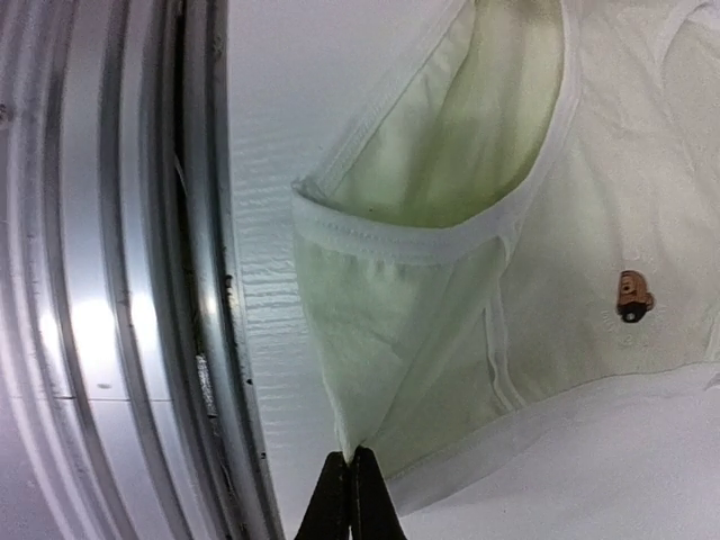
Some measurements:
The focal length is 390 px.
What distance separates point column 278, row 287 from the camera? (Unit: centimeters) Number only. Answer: 13.4
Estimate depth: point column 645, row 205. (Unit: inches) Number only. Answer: 5.2
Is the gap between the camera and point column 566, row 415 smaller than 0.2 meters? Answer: Yes.
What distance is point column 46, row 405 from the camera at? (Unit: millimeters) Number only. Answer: 118
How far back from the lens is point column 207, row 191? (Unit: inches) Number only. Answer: 5.1
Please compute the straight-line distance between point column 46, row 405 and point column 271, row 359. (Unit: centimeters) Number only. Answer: 10.1
